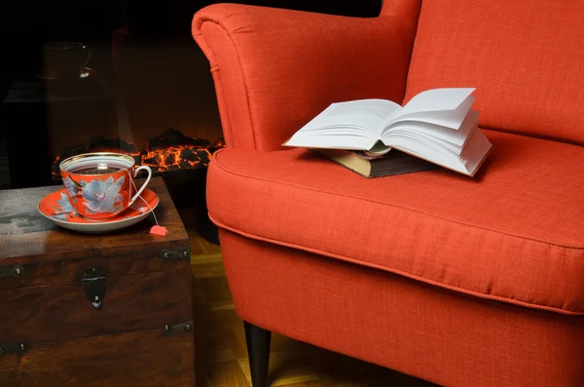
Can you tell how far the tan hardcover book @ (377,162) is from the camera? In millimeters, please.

1435 mm

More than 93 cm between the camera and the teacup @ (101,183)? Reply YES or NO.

YES

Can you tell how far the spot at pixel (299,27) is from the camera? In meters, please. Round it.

1.61 m

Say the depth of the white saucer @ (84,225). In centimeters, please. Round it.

143 cm

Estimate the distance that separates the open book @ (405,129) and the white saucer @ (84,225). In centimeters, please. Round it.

42 cm

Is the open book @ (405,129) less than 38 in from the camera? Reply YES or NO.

NO

